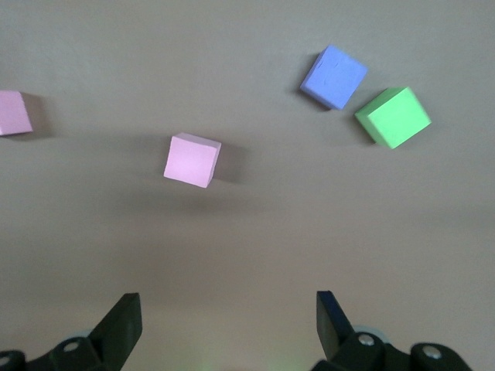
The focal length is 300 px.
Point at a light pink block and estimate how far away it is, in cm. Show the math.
Location: (14, 120)
Opposite edges: (16, 91), (16, 133)
Size in pixels = 133 − 91 = 42 px
True size ≈ 6.5 cm
Distance = focal length × true size / size in pixels = 300 × 6.5 / 42 = 46.4 cm
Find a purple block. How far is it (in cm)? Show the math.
Location: (336, 75)
Opposite edges: (313, 65), (353, 91)
Size in pixels = √((353 − 313)² + (91 − 65)²) = 48 px
True size ≈ 6.1 cm
Distance = focal length × true size / size in pixels = 300 × 6.1 / 48 = 38.1 cm
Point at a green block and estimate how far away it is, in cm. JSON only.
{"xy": [394, 116], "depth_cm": 38.7}
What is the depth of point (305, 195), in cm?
48.2
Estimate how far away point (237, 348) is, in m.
0.57
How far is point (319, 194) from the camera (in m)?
0.48
